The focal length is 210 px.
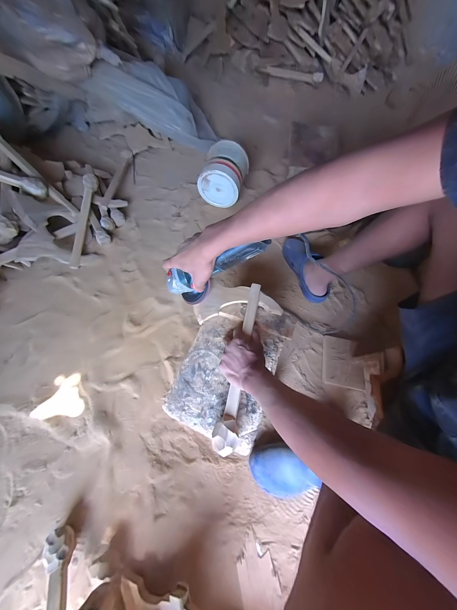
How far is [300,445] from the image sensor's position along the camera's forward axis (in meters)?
0.227

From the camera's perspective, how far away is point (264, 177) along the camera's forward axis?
103.3 cm

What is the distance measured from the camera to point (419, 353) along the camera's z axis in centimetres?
40.5

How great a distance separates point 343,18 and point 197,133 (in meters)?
1.153

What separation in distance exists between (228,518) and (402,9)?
8.033 feet

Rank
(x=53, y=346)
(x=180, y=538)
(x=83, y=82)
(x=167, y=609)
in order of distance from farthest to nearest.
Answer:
(x=83, y=82), (x=53, y=346), (x=180, y=538), (x=167, y=609)

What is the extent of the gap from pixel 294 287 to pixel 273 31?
4.683 ft

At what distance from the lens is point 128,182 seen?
956 millimetres

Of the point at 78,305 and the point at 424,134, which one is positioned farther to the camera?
the point at 78,305

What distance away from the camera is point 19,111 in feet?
2.853

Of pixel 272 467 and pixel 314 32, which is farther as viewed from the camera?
pixel 314 32

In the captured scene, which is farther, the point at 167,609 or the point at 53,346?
the point at 53,346

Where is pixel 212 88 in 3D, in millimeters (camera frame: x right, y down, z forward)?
(-94, -1247, 1194)

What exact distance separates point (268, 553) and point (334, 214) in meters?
0.704

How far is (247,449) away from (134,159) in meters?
1.249

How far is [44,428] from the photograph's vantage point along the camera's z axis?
0.553m

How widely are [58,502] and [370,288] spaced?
3.627 feet

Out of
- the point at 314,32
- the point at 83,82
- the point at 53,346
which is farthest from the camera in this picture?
the point at 314,32

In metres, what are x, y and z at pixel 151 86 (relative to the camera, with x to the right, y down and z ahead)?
(-0.321, -0.903, 0.855)

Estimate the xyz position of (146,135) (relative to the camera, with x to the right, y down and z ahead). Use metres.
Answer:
(-0.399, -0.823, 1.005)

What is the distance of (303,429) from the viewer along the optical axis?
0.231m

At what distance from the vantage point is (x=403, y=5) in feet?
3.746

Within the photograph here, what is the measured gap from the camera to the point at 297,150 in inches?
33.66
